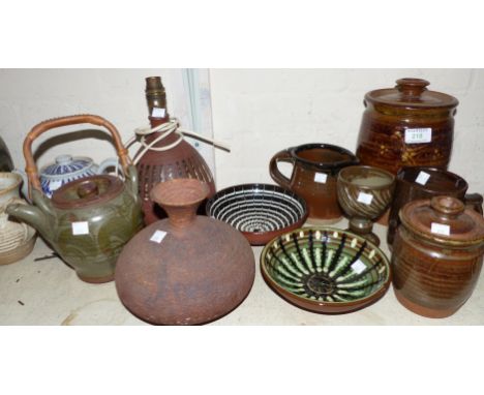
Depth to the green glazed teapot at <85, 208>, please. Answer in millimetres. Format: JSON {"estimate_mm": 749}
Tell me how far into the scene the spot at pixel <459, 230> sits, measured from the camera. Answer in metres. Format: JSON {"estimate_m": 0.685}
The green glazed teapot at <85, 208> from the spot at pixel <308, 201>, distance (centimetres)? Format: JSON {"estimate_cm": 38.6}
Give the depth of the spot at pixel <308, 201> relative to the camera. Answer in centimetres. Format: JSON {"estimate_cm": 92.6}
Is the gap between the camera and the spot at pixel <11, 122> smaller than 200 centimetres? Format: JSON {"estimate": true}
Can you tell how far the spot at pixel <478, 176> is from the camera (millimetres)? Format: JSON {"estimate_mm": 1045}
